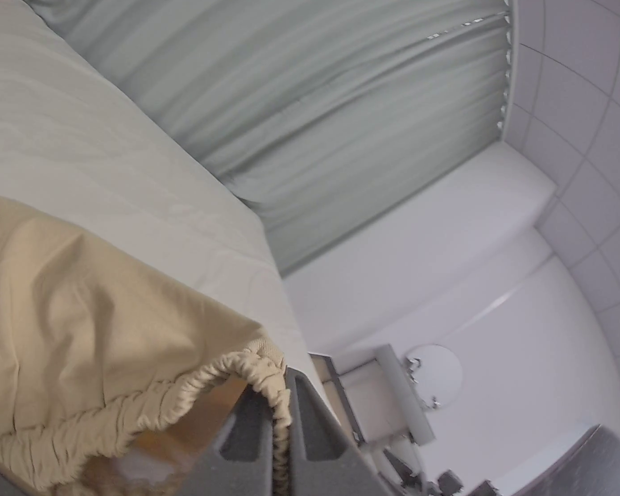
Input: Along the viewing direction, how far away is the spot at pixel x=321, y=197? Give it in cm.
Output: 171 cm
Input: what depth is the spot at pixel x=440, y=299 at
Give it in cm.
Output: 223 cm
Input: I need to know which is nearer the camera, the spot at pixel x=300, y=261 or the spot at pixel x=345, y=170.
Output: The spot at pixel x=345, y=170
Input: Give me the depth of the spot at pixel x=399, y=394. Give it in cm.
Output: 175 cm
